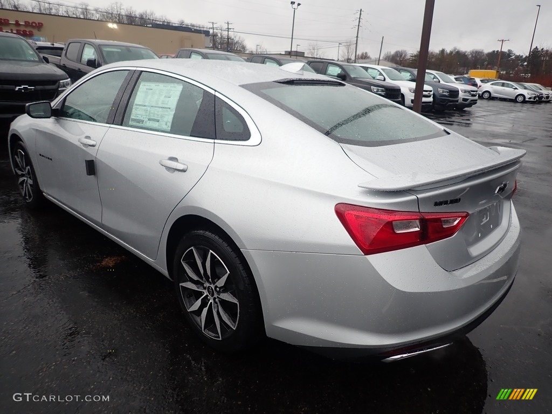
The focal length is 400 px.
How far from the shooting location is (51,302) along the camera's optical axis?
2.77 metres

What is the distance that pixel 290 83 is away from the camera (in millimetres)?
2678

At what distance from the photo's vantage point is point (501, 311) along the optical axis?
9.61ft

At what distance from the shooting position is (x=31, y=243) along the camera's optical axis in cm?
362

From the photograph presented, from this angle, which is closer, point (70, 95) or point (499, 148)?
point (499, 148)

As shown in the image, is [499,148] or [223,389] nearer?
[223,389]

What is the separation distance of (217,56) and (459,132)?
299 inches

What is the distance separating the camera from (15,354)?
2268mm

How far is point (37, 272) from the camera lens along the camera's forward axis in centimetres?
314

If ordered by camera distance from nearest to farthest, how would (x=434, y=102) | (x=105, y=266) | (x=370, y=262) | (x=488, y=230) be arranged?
1. (x=370, y=262)
2. (x=488, y=230)
3. (x=105, y=266)
4. (x=434, y=102)

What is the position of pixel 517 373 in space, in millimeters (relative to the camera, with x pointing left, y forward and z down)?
(-1378, 2297, 948)

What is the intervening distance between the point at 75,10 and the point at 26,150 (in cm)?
8012

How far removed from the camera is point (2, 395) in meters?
1.99

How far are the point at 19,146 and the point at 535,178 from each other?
7578 millimetres

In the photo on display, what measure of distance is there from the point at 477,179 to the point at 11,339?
2.72m

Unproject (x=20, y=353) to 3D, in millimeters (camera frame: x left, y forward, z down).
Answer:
(1443, 2277, 830)

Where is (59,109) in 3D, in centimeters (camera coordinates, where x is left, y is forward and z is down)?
(193, 359, -87)

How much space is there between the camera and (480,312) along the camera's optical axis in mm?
1946

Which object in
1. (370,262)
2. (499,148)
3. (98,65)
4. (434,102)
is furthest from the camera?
(434,102)

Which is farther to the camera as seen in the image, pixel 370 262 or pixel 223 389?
pixel 223 389

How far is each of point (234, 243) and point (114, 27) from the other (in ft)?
169

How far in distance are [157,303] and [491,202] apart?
7.26ft

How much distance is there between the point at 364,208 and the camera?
170cm
